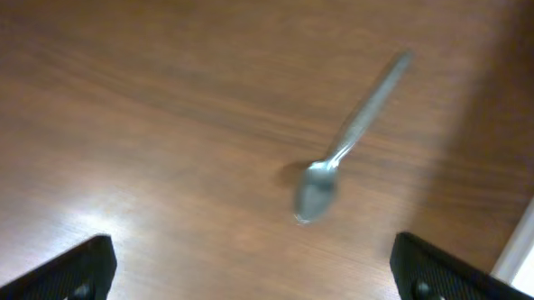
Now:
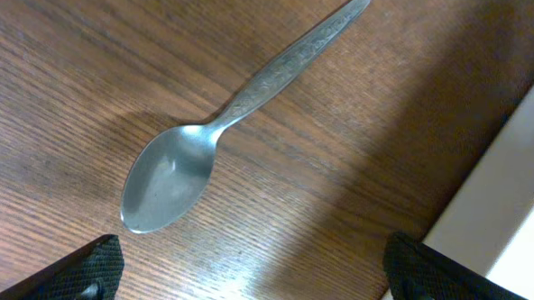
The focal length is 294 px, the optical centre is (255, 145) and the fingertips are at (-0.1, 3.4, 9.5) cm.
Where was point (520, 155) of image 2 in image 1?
out of view
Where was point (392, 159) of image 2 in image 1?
[470, 149]
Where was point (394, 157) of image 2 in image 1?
[471, 147]
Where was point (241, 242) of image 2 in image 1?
[367, 224]
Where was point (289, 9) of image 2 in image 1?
[355, 81]
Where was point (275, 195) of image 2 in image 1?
[382, 191]
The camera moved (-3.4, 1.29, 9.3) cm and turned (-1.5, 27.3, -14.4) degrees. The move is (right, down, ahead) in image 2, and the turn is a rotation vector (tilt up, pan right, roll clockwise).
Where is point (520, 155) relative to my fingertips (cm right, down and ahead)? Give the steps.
In image 1: out of view, so can't triangulate
Estimated depth ~ 13.2 cm
Right of the camera ~ 12.1 cm
Down from the camera ~ 0.4 cm
From the fingertips = (right, down, depth) - fingertips = (12.1, 0.4, 13.2) - (-0.1, 3.4, 9.5) = (12.2, -3.0, 3.7) cm
Would closing now pinch that exact spot? no
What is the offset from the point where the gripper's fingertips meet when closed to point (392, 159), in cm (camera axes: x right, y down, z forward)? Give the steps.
In image 1: (470, 149)
Lens distortion: small
Without the rotation = (470, 149) rotated by (1.5, -27.3, 14.4) degrees = (297, 169)
Parallax in x = 297 - 392 = -95 px
Pixels from centre = 297 - 255 = 42 px
Depth = (focal length * move right - pixels from centre * move ahead) / parallax = (294 * (-3.4) - 42 * 9.3) / (-95) = (-999.6 - 390.6) / (-95) = -1390.2 / (-95) = 14.6 cm
Right of the camera = (x - centre x) * depth / focal length = (392 - 255) * 14.6 / 294 = 6.8 cm
Down from the camera = (y - centre y) * depth / focal length = (159 - 145) * 14.6 / 294 = 0.7 cm
From the fingertips = (right, down, depth) - fingertips = (6.8, 0.7, 14.6) - (-0.1, 3.4, 9.5) = (6.9, -2.7, 5.1) cm
Would closing now pinch that exact spot? no
